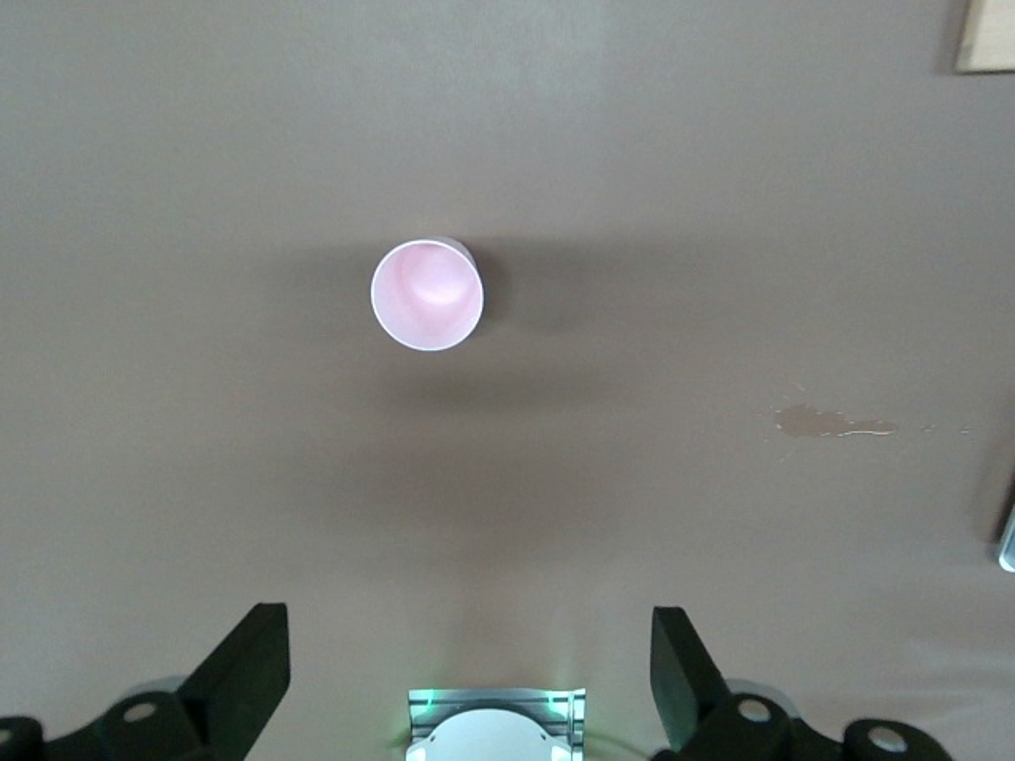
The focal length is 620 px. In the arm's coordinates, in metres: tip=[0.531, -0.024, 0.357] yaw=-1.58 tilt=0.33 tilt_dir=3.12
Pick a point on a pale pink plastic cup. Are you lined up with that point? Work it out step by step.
Pale pink plastic cup: pixel (428, 286)
Spot straight below the gripper: (499, 280)
Gap right in the image: about -0.057 m
Gap up in the image: about -0.003 m
Image right, in the arm's axes = (cos(yaw), sin(yaw)) = (cos(-1.58), sin(-1.58)) = (-0.009, -1.000)
Image up, in the arm's axes = (-sin(yaw), cos(yaw)) = (1.000, -0.009)
Move = gap right * image right + gap up * image up = -0.057 * (-0.009, -1.000) + (-0.003) * (1.000, -0.009) = (-0.002, 0.057) m
Goal = tip + move = (0.531, -0.024) + (-0.002, 0.057) = (0.529, 0.033) m
Distance to move = sqrt((-0.002)^2 + 0.057^2) = 0.057 m
Lined up (within 0.02 m)? 0.057 >= 0.02, so no
